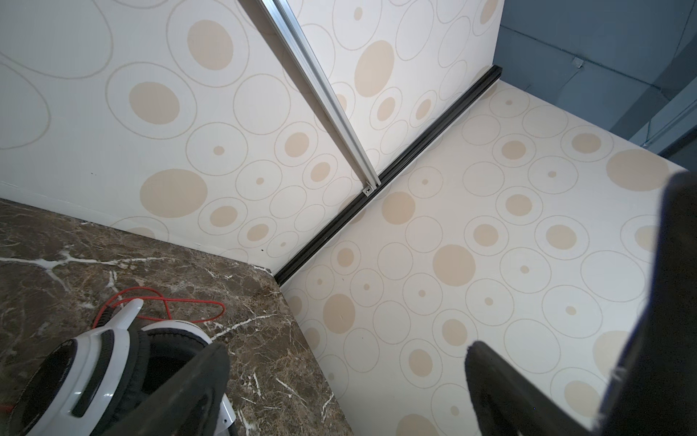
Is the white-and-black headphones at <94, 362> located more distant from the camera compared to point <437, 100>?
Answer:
No
